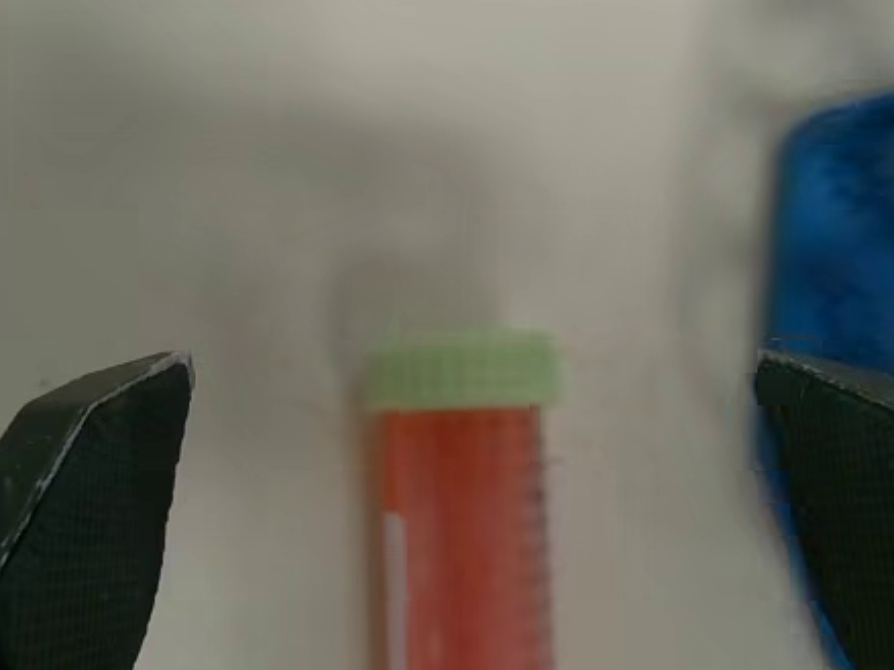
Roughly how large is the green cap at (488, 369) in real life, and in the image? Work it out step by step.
True size ≈ 3.6 cm
Endpoints: (366, 373), (556, 367)
Size in the image = √((556 − 366)² + (373 − 367)²) = 190 px
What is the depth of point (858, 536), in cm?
7.8
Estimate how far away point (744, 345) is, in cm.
16.7
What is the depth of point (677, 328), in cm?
16.2
